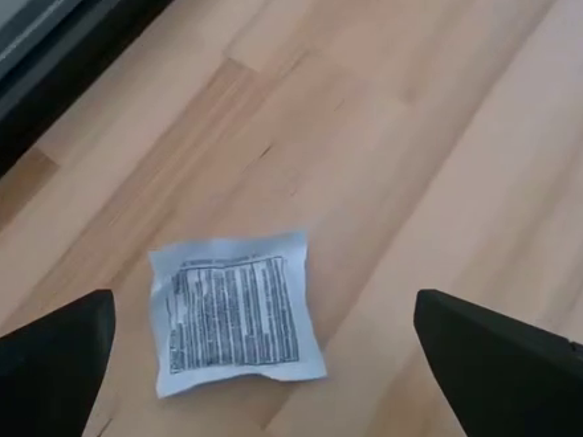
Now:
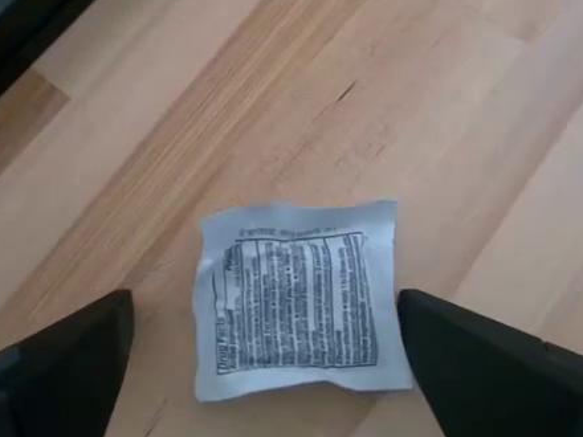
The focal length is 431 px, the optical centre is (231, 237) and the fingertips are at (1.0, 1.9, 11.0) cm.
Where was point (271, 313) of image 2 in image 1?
[212, 324]
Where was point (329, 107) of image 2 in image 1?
[255, 161]
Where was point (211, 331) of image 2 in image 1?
[167, 341]
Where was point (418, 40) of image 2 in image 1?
[323, 107]
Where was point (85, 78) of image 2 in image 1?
[73, 150]
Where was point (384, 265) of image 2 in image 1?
[298, 280]
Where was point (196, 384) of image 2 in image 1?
[157, 382]
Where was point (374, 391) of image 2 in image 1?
[295, 381]
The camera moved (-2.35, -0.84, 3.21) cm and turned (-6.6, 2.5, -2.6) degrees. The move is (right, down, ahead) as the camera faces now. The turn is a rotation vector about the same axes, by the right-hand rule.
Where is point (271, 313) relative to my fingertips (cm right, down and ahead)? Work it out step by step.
In image 1: (212, 324)
Lens distortion: small
With the camera's turn undone = (212, 324) rotated by (6.6, -2.5, 2.6) degrees = (191, 272)
Parallax in x = 191 - 271 = -80 px
Pixels from centre = 191 - 231 = -40 px
Depth = (focal length * move right - pixels from centre * move ahead) / parallax = (431 * (-2.35) - (-40) * 3.21) / (-80) = (-1012.85 - (-128.4)) / (-80) = -884.45 / (-80) = 11.1 cm
Right of the camera = (x - centre x) * depth / focal length = (271 - 231) * 11.1 / 431 = 1.0 cm
Down from the camera = (y - centre y) * depth / focal length = (313 - 237) * 11.1 / 431 = 2.0 cm
Offset = (right, down, depth) - fingertips = (1.0, 2.0, 11.1) - (1.0, 1.9, 11.0) = (0.0, 0.1, 0.1) cm
Between the fingers? yes
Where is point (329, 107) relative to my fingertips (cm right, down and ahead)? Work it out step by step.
In image 1: (255, 161)
Lens distortion: small
With the camera's turn undone = (255, 161) rotated by (6.6, -2.5, 2.6) degrees = (241, 109)
Parallax in x = 241 - 329 = -88 px
Pixels from centre = 241 - 231 = 10 px
Depth = (focal length * move right - pixels from centre * move ahead) / parallax = (431 * (-2.35) - 10 * 3.21) / (-88) = (-1012.85 - 32.1) / (-88) = -1044.95 / (-88) = 11.9 cm
Right of the camera = (x - centre x) * depth / focal length = (329 - 231) * 11.9 / 431 = 2.7 cm
Down from the camera = (y - centre y) * depth / focal length = (107 - 237) * 11.9 / 431 = -3.6 cm
Offset = (right, down, depth) - fingertips = (2.7, -3.6, 11.9) - (1.0, 1.9, 11.0) = (1.7, -5.5, 0.9) cm
Between the fingers? no
